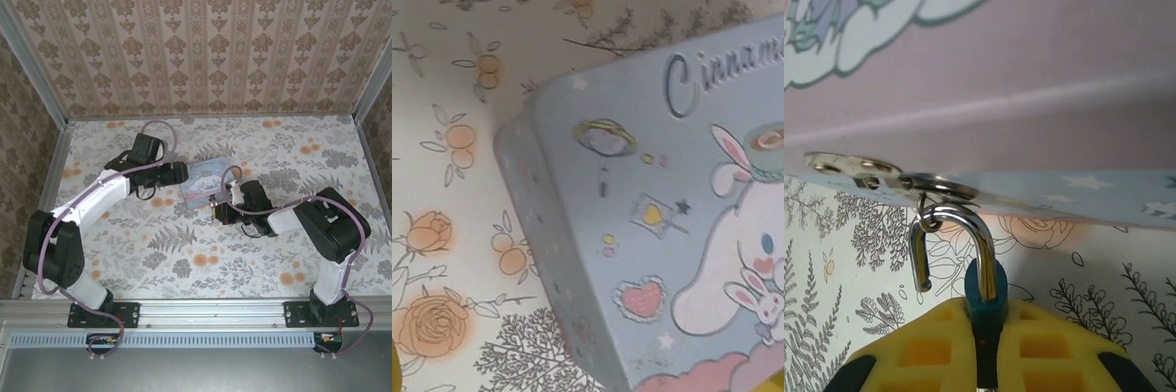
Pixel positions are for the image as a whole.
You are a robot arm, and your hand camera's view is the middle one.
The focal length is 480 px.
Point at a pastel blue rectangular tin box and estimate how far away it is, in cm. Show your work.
Pixel: (721, 216)
Edges: (674, 45), (777, 371)
Span in pixels = √((777 - 674)² + (371 - 45)²) = 342 px
Actual span ≈ 12.7 cm
Distance = focal length × actual span / span in pixels = 480 × 12.7 / 342 = 17.8 cm
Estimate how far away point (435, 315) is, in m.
0.205
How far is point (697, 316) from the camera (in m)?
0.167
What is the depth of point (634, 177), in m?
0.162
